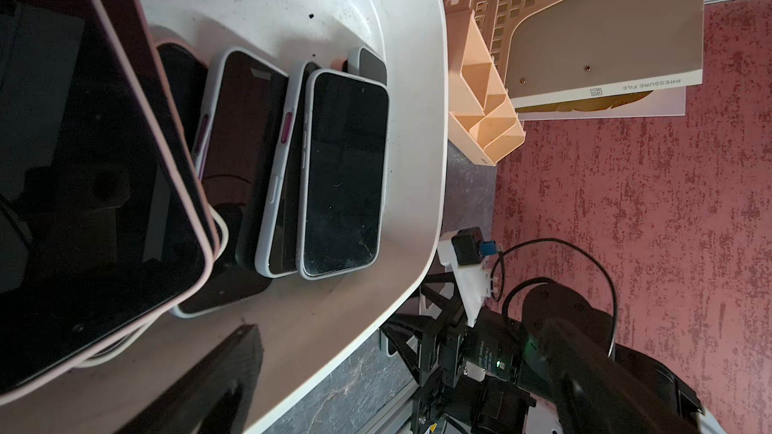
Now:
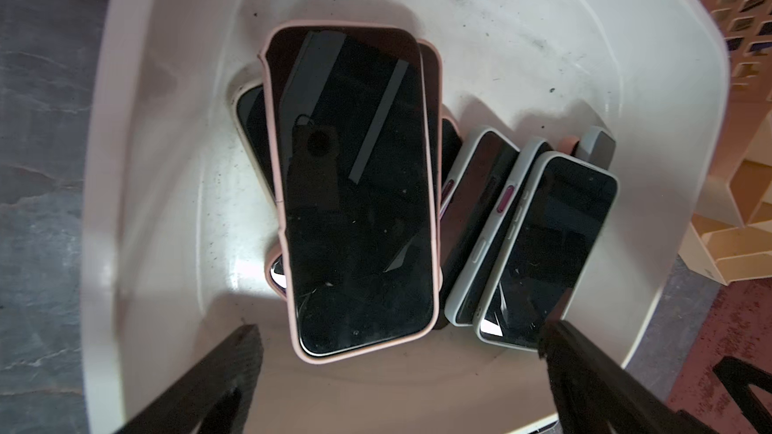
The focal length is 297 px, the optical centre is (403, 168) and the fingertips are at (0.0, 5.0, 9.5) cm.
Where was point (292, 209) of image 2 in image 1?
out of view
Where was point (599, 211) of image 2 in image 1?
[380, 120]
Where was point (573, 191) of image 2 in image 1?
[352, 105]
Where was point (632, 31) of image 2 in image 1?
out of view
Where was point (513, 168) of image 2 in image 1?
[286, 94]
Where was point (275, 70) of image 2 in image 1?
out of view
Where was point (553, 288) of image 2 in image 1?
[363, 203]
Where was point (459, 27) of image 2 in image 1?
out of view
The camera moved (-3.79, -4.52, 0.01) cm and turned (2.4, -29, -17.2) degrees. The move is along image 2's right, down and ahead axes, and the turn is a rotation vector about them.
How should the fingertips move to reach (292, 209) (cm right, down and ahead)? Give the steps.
Match in image 1: out of view, so can't triangulate
Depth by eye ~ 13.5 cm
Right of the camera = (x - centre x) * depth / focal length = (292 - 403) * 13.5 / 297 = -5.0 cm
Down from the camera = (y - centre y) * depth / focal length = (209 - 168) * 13.5 / 297 = 1.9 cm
From the fingertips = (right, down, depth) - fingertips = (-5.0, 1.9, 13.5) - (0.0, 5.0, 9.5) = (-5.0, -3.1, 4.0) cm
Between the fingers? no
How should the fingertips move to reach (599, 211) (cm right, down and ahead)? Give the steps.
Match in image 1: (380, 120)
Lens distortion: small, but non-square pixels can throw off triangulation
Depth by eye ~ 23.2 cm
Right of the camera ~ 15.4 cm
Down from the camera ~ 3.2 cm
From the fingertips = (right, down, depth) - fingertips = (15.4, 3.2, 23.2) - (0.0, 5.0, 9.5) = (15.4, -1.8, 13.7) cm
Between the fingers? no
